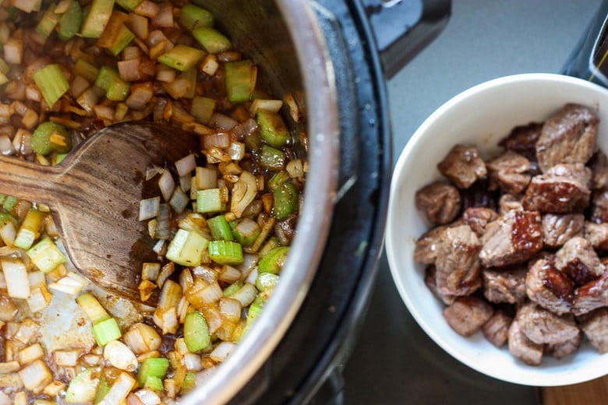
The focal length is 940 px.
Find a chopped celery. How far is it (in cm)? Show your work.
Position in the image: (182, 57)
Endpoints: (158, 59), (204, 54)
Apparent size = sqrt((204 - 158)^2 + (59 - 54)^2) = 46 px
Actual size ≈ 2.4 cm
Depth = focal length * actual size / apparent size = 940 * 2.4 / 46 = 49.0 cm
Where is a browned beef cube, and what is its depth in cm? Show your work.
Position in the image: (560, 189)
Endpoints: (522, 202), (590, 180)
Apparent size = sqrt((590 - 522)^2 + (202 - 180)^2) = 71 px
Actual size ≈ 3.5 cm
Depth = focal length * actual size / apparent size = 940 * 3.5 / 71 = 46.3 cm
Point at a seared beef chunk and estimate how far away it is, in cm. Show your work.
Position in the image: (458, 262)
Endpoints: (457, 295), (461, 225)
Apparent size = sqrt((461 - 457)^2 + (295 - 225)^2) = 70 px
Actual size ≈ 3.5 cm
Depth = focal length * actual size / apparent size = 940 * 3.5 / 70 = 47.0 cm
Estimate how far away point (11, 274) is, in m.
0.496
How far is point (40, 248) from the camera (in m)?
0.493
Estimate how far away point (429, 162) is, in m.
0.495
